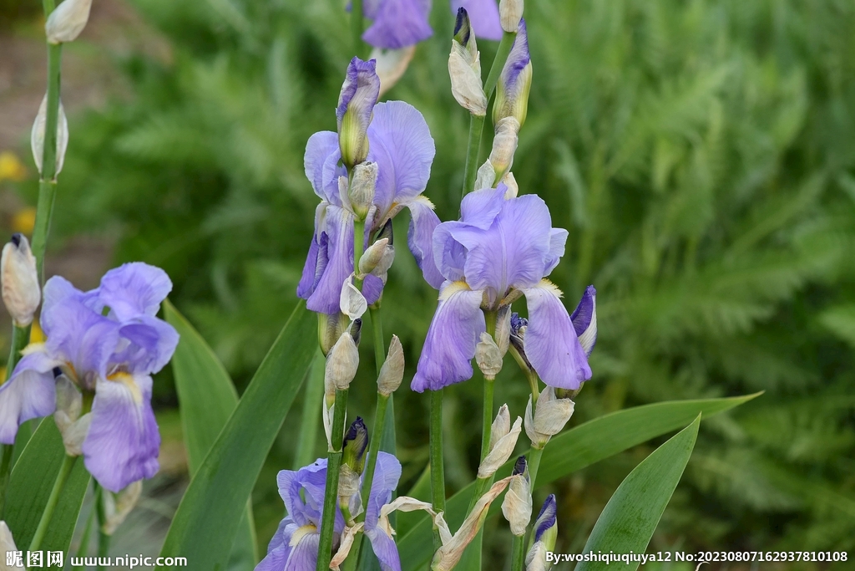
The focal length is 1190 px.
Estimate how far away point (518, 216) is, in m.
0.525
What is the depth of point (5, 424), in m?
0.502
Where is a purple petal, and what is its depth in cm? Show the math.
Pixel: (122, 432)
Opposite edges: (117, 491), (127, 373)
Size in the image = √((127 - 117)² + (491 - 373)²) = 118 px
Real size ≈ 5.1 cm
Distance = focal length · real size / size in the image = 1190 · 5.1 / 118 = 51.4 cm
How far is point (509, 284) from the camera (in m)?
0.527
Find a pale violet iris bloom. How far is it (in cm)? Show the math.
Pixel: (391, 191)
Opposite edges: (337, 312), (371, 62)
Size in the image = √((371 - 337)² + (312 - 62)²) = 252 px
Real size ≈ 11.5 cm
Distance = focal length · real size / size in the image = 1190 · 11.5 / 252 = 54.3 cm
